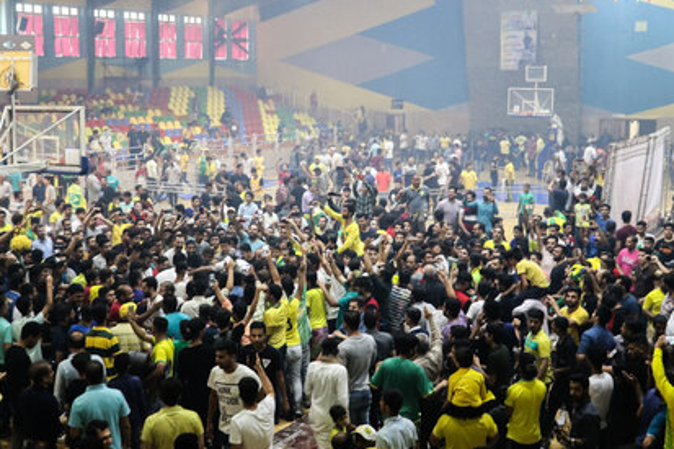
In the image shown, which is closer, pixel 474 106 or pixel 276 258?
pixel 276 258

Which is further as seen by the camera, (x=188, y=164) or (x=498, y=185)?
(x=498, y=185)

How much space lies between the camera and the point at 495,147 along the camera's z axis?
3182cm

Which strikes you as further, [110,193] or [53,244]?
[110,193]

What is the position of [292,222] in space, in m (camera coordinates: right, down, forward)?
(-0.59, -0.02, 11.29)

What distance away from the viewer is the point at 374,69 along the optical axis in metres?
36.7

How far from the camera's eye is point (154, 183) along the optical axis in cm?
2083

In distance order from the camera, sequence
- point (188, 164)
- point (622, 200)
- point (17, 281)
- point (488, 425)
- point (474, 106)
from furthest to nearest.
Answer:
point (474, 106) → point (188, 164) → point (622, 200) → point (17, 281) → point (488, 425)

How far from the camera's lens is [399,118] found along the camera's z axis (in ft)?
119

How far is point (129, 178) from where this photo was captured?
74.6ft

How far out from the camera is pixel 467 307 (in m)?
8.72

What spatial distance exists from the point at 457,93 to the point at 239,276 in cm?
2706

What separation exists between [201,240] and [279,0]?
2799cm

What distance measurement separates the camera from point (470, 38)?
3385 centimetres

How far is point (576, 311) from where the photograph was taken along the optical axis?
784cm

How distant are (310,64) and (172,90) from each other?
7262 millimetres

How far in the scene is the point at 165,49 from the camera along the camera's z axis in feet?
112

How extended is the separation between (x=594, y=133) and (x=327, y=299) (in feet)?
84.7

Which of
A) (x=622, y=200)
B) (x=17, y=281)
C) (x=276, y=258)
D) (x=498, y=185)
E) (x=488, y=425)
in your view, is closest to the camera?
(x=488, y=425)

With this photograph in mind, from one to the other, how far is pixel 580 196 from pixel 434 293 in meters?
6.87

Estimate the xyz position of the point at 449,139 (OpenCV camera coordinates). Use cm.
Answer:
(442, -334, 3364)

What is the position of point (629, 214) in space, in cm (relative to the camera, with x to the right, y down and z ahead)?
(416, -14, 1235)

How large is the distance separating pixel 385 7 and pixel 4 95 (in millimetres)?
17459
